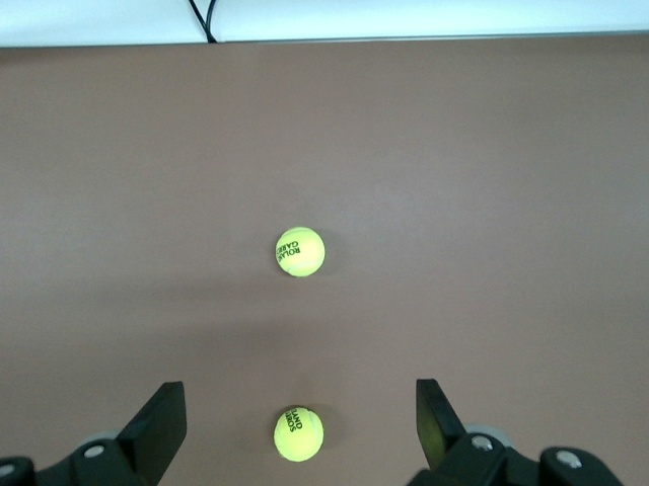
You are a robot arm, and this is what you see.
1. Does the width of the yellow tennis ball @ x=298, y=430 exceed 4 in? Return a boolean.
false
2. At what distance from the camera does the yellow tennis ball @ x=298, y=430 appear?
The camera is 20 in from the yellow tennis ball @ x=298, y=430.
